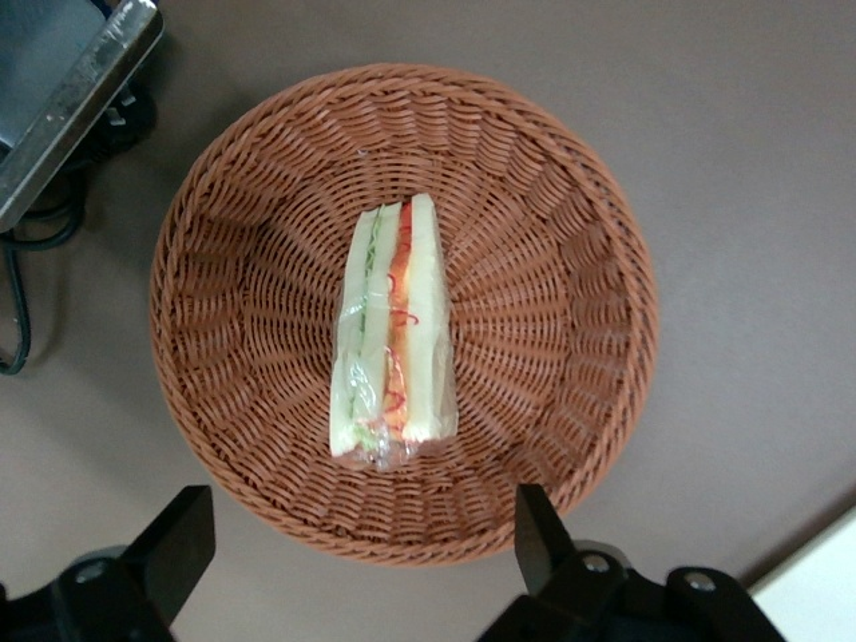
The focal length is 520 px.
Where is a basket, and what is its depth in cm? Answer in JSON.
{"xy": [549, 256], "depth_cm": 31.9}
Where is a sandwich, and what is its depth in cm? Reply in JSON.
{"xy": [391, 336], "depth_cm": 24.9}
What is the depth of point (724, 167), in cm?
31.4
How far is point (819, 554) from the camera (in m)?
0.352
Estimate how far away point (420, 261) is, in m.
0.271
